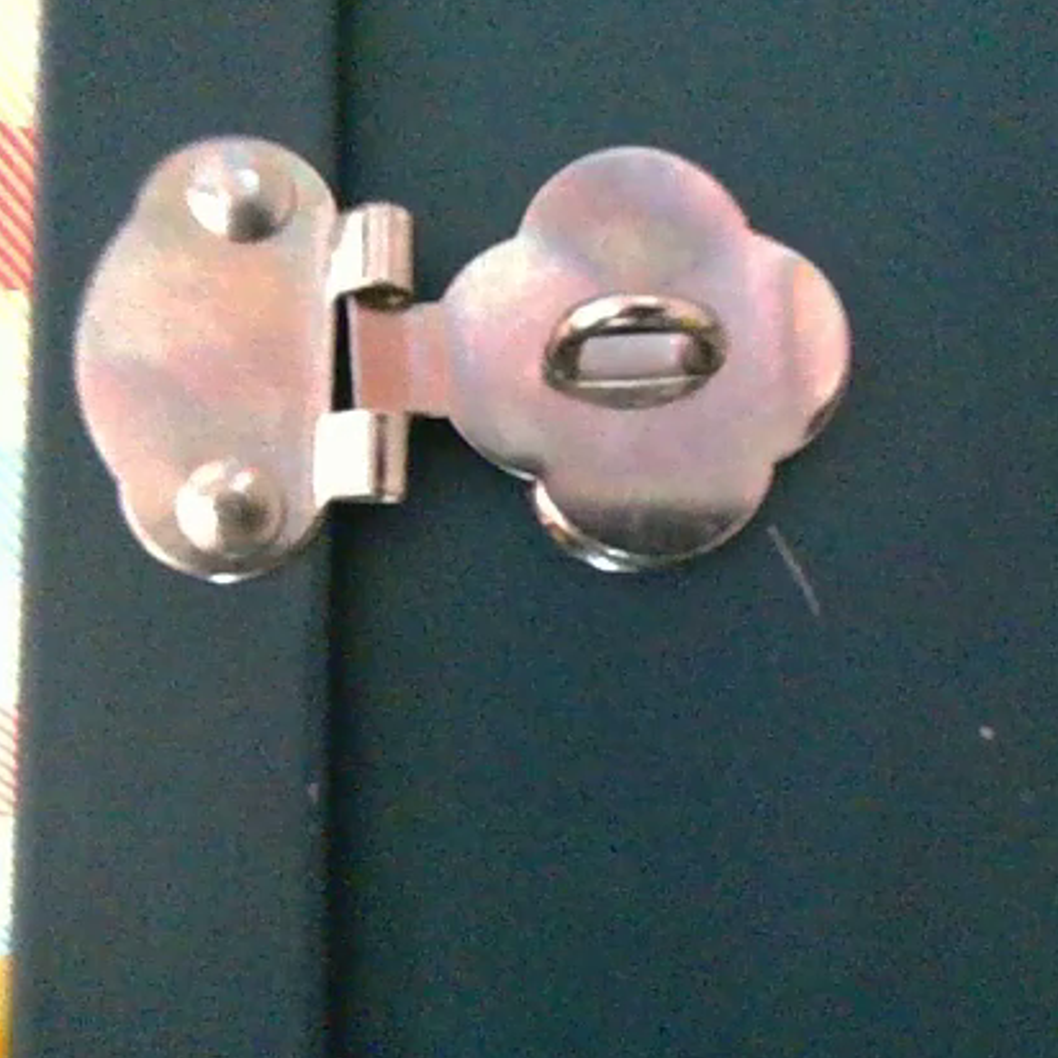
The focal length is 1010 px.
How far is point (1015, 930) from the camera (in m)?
0.06
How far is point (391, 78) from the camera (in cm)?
6.2
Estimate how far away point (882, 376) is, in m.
0.06
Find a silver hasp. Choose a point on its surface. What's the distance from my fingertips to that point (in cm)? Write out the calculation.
Where the fingertips would meet: at (695, 949), depth ≈ 9.3 cm
Silver hasp: at (643, 363), depth ≈ 6.0 cm
Forward = object depth - fingertip depth = 6.0 - 9.3 = -3.3 cm
Right of the fingertips ≈ -0.4 cm
Down from the fingertips ≈ -4.7 cm
Straight-line distance = sqrt(forward^2 + right^2 + down^2) = sqrt((-3.3)^2 + (-0.4)^2 + (-4.7)^2) = 5.8 cm
